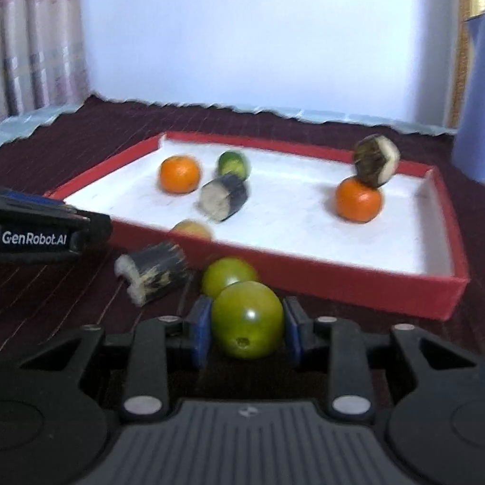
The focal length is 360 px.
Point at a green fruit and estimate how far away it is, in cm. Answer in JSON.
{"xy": [246, 313], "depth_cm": 12.1}
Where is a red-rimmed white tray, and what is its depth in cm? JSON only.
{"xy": [402, 261], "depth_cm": 24.2}
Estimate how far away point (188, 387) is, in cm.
15.7
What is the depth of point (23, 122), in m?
0.70
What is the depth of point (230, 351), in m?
0.12
